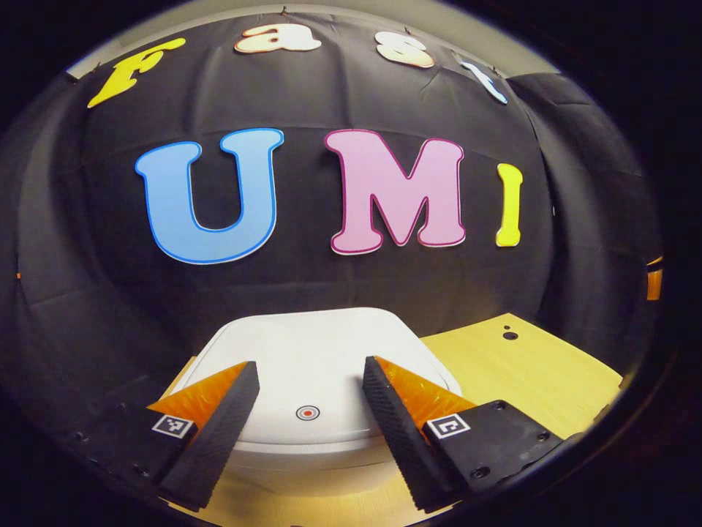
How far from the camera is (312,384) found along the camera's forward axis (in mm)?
149

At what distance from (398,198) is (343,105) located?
0.886 ft

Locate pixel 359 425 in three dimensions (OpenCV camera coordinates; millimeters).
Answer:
(10, 107, 107)

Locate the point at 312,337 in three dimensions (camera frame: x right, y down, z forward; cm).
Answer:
(-3.8, 8.5, 22.5)

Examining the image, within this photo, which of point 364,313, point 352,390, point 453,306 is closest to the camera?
point 352,390

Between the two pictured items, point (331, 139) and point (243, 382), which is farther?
point (331, 139)

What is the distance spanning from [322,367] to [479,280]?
2.097 feet

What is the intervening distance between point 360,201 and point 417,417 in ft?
1.492

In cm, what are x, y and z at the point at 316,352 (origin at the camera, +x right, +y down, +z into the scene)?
(-2.9, 9.1, 19.6)

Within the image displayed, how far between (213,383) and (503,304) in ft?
3.026

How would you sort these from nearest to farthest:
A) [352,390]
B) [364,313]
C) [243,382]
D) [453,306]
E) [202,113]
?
[243,382] → [352,390] → [364,313] → [202,113] → [453,306]

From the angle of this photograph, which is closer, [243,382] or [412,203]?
[243,382]

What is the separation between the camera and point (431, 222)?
53.5 centimetres

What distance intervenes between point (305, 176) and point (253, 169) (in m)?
0.105

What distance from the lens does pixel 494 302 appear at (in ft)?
2.346

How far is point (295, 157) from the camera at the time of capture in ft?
1.359

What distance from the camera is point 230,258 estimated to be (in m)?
0.433

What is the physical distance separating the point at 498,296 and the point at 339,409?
79.4cm

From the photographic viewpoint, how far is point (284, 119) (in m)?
0.382

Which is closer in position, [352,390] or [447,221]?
[352,390]

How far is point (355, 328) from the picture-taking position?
24.4cm

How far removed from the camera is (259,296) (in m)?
0.483

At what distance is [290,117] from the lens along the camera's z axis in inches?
15.12
